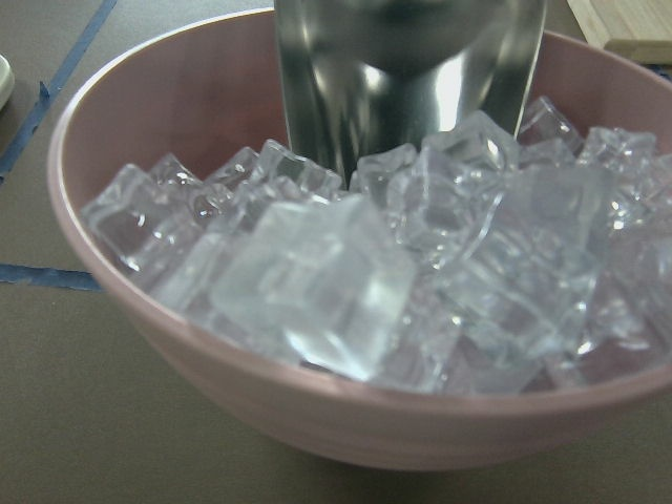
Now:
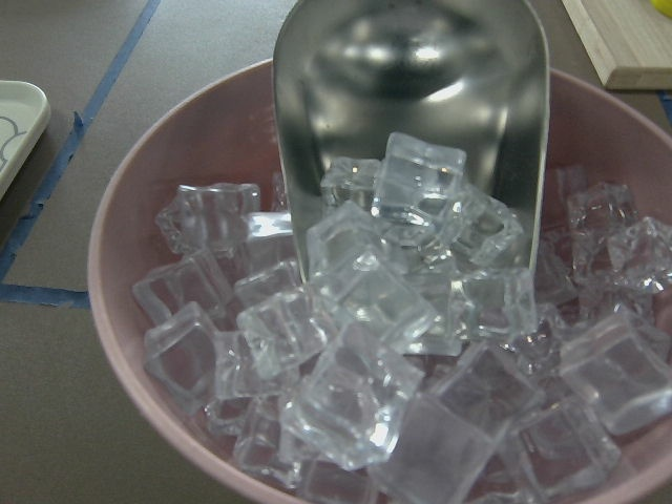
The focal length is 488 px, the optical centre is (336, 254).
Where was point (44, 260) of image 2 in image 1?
[2, 235]
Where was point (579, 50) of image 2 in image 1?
[571, 25]
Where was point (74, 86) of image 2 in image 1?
[41, 56]
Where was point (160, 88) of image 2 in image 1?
hidden
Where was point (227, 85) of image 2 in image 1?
[192, 39]
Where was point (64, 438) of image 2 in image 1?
[17, 422]
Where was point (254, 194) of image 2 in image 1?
moved
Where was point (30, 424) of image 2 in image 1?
out of view
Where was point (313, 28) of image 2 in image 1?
out of view
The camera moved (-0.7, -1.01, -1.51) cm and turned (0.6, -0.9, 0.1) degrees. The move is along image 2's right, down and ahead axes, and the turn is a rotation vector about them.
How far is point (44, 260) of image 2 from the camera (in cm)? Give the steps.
Same point in image 1: (2, 235)
Lens distortion: small
With the camera's turn undone = (2, 235) rotated by (-0.6, 0.9, -0.1) degrees = (13, 241)
Parallax in x = 13 − 44 = -31 px
Pixels from centre = 13 − 336 = -323 px
Depth = (focal length × move right − pixels from centre × move ahead) ÷ parallax = (488 × (-0.7) − (-323) × (-1.51)) ÷ (-31) = (-341.6 − 487.73) ÷ (-31) = -829.33 ÷ (-31) = 26.8 cm
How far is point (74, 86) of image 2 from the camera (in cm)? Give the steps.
Same point in image 1: (41, 56)
Lens distortion: small
With the camera's turn undone = (41, 56) rotated by (-0.6, 0.9, -0.1) degrees = (52, 64)
Parallax in x = 52 − 74 = -22 px
Pixels from centre = 52 − 336 = -284 px
Depth = (focal length × move right − pixels from centre × move ahead) ÷ parallax = (488 × (-0.7) − (-284) × (-1.51)) ÷ (-22) = (-341.6 − 428.84) ÷ (-22) = -770.44 ÷ (-22) = 35.0 cm
